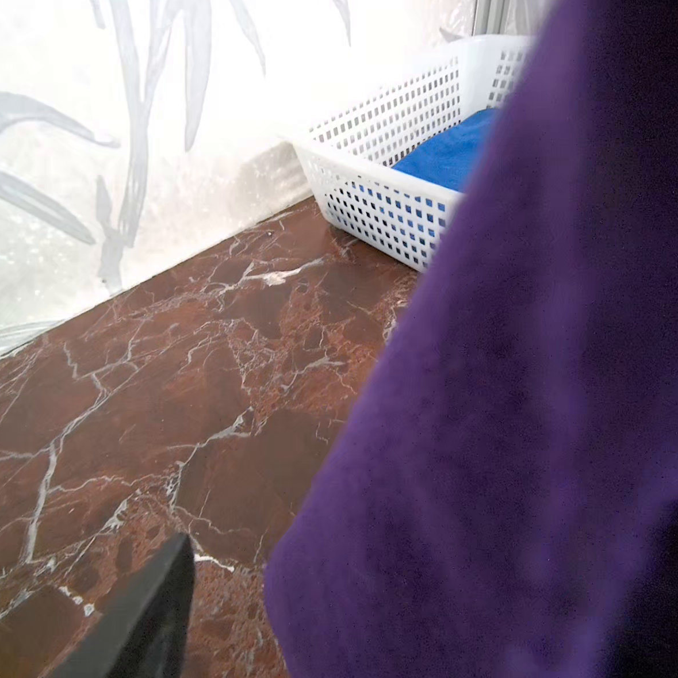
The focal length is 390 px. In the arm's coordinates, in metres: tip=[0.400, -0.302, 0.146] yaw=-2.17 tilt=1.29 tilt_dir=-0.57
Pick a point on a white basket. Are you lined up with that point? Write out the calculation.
White basket: at (378, 202)
Where the gripper would land if lowered vertically: (342, 668)
Error right in the picture ~ 0.057 m
Error up in the picture ~ 0.279 m
Picture right, in the arm's axes = (cos(yaw), sin(yaw)) = (cos(-2.17), sin(-2.17)) = (-0.564, -0.826)
Picture up, in the arm's axes = (-sin(yaw), cos(yaw)) = (0.826, -0.564)
Move = error right * picture right + error up * picture up = 0.057 * (-0.564, -0.826) + 0.279 * (0.826, -0.564) = (0.198, -0.204) m
New position = tip + move = (0.400, -0.302) + (0.198, -0.204) = (0.598, -0.506) m
Distance to move = sqrt(0.198**2 + (-0.204)**2) = 0.284 m
Lined up (within 0.02 m)? 0.284 >= 0.02, so no
